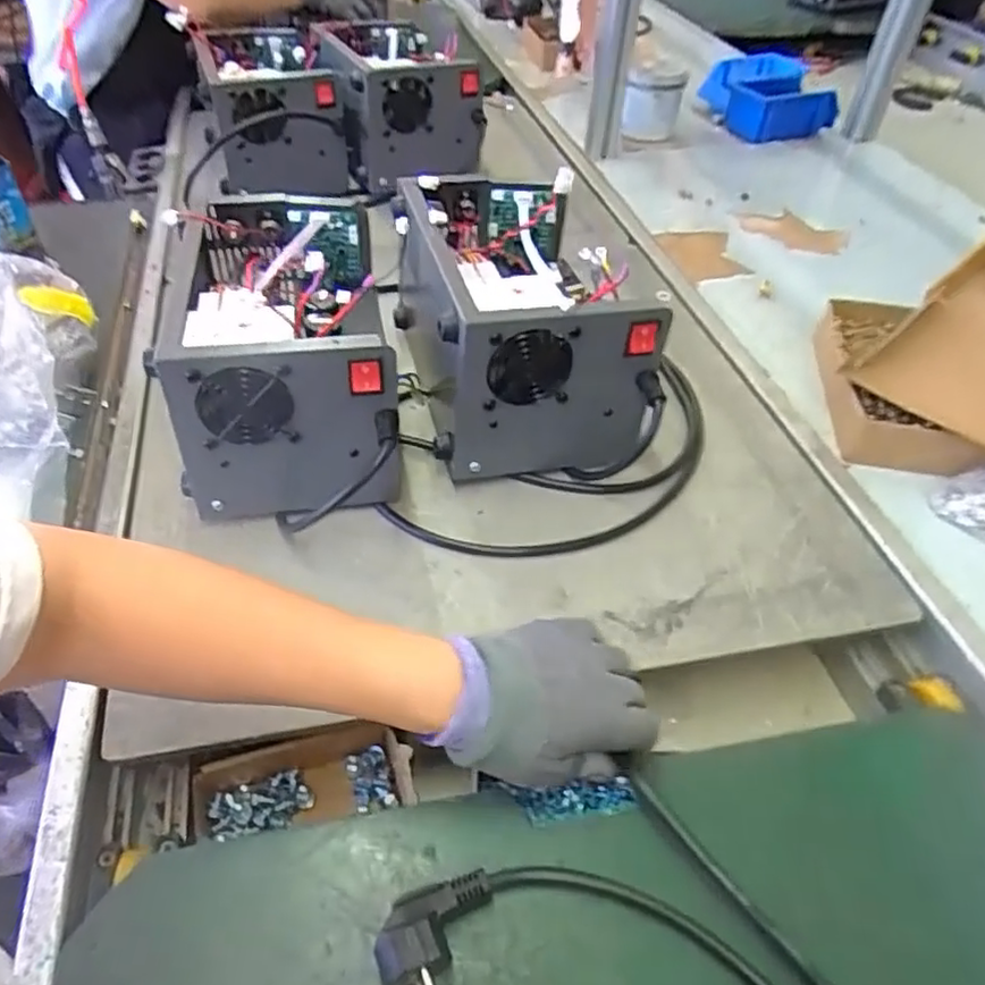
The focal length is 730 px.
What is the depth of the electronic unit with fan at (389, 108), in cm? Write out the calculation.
Edges: (391, 20), (391, 193)
Real span ≈ 25.3 cm
Apparent span = 193 - 20 = 173 px
Distance = focal length · real span / apparent span = 730 · 25.3 / 173 = 106.8 cm
